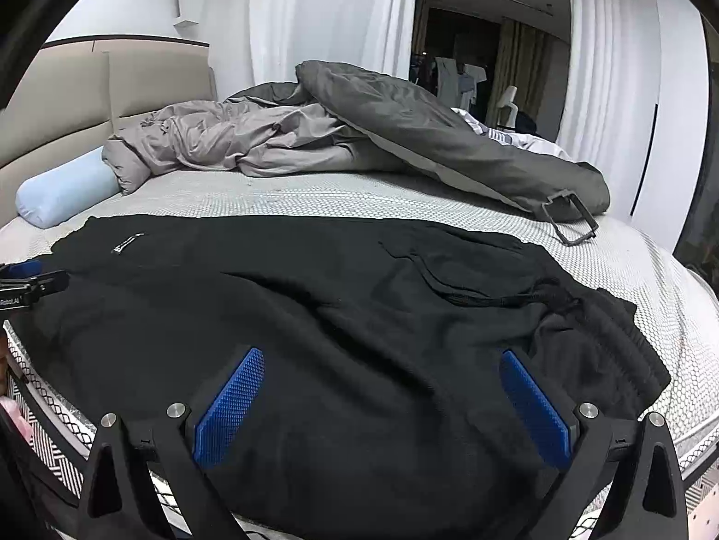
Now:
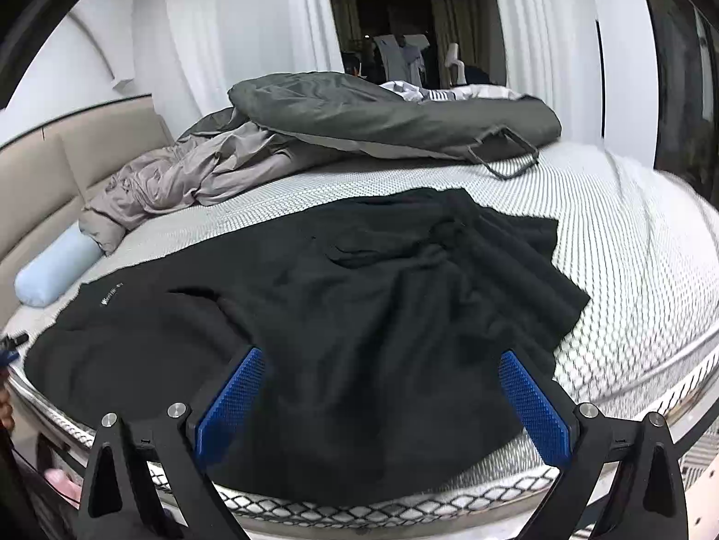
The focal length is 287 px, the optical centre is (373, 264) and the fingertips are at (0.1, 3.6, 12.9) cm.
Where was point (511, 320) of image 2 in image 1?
[623, 392]
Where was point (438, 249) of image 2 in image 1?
[546, 309]
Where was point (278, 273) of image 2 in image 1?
[373, 286]
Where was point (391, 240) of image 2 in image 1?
[496, 286]
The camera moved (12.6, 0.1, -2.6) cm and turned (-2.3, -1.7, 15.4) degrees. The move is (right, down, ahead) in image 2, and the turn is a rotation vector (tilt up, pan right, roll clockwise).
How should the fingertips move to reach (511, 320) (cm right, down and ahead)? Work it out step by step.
In image 1: (623, 392)
Lens distortion: too large to triangulate
Depth ~ 18.0 cm
Right of the camera ~ 9.6 cm
Down from the camera ~ 3.9 cm
Offset = (right, down, depth) - fingertips = (9.6, 3.9, 18.0) - (0.1, 3.6, 12.9) = (9.5, 0.3, 5.1) cm
Between the fingers? no
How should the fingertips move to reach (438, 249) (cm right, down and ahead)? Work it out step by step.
In image 1: (546, 309)
Lens distortion: too large to triangulate
Depth ~ 27.8 cm
Right of the camera = (x - centre x) * depth / focal length = (438 - 373) * 27.8 / 287 = 6.3 cm
Down from the camera = (y - centre y) * depth / focal length = (249 - 264) * 27.8 / 287 = -1.5 cm
Offset = (right, down, depth) - fingertips = (6.3, -1.5, 27.8) - (0.1, 3.6, 12.9) = (6.2, -5.1, 14.9) cm
Between the fingers? no
